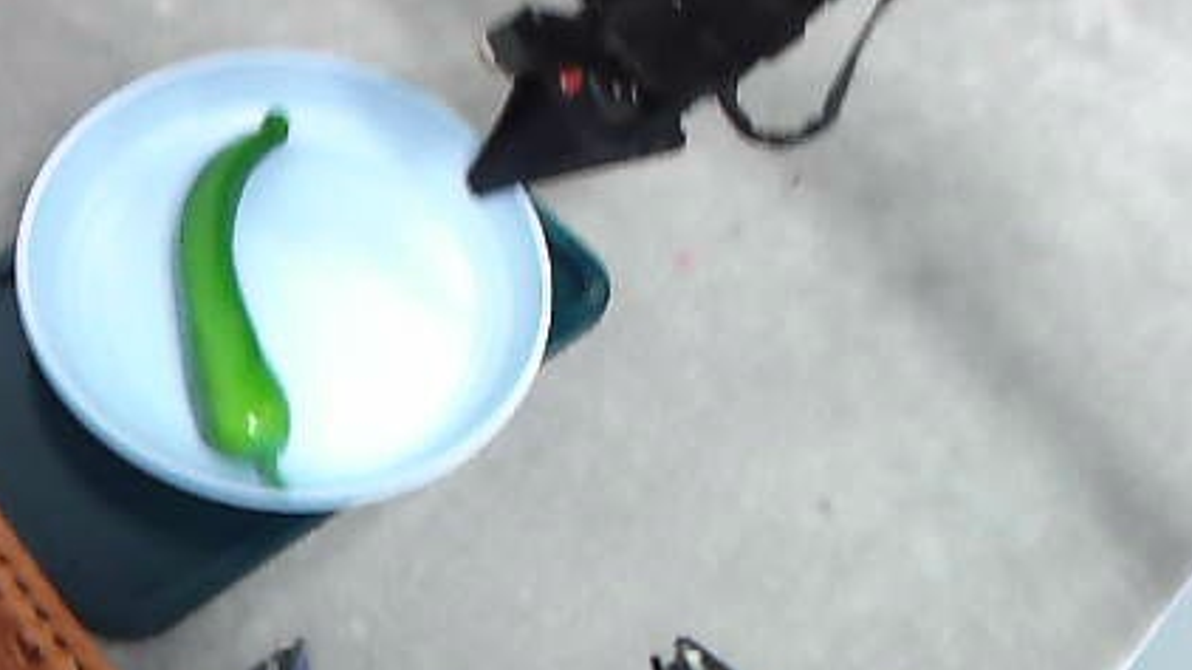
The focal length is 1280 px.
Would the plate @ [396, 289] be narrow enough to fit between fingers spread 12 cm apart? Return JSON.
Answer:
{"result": false}
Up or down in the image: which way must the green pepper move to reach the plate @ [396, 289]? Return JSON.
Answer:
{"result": "up"}
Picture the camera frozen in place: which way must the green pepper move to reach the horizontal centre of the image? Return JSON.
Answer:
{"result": "right"}
